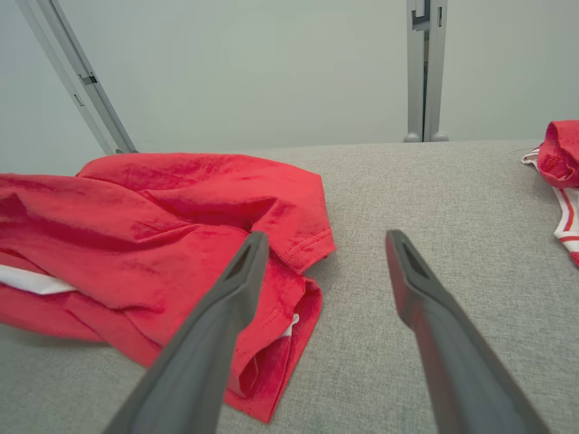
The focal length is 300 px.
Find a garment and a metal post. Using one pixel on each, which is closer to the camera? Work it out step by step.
Garment: at (128, 235), depth ≈ 24.1 cm
Metal post: at (425, 69), depth ≈ 67.5 cm
Comparison: 24.1 < 67.5
Answer: garment
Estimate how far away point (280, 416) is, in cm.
16.7
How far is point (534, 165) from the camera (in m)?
0.306
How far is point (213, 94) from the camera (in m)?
0.858
